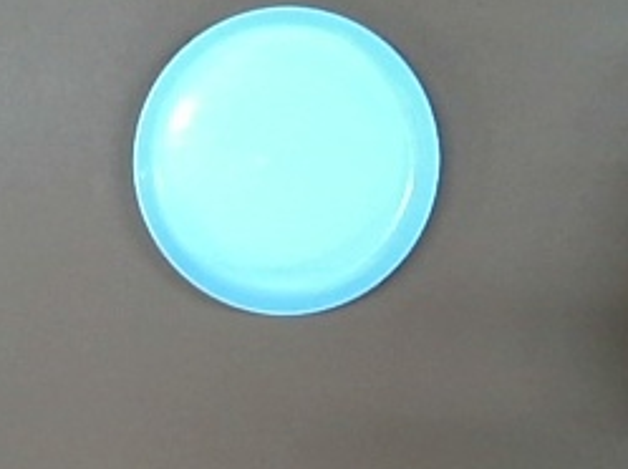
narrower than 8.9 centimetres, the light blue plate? no
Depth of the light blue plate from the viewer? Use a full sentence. The light blue plate is at a depth of 60.7 centimetres.
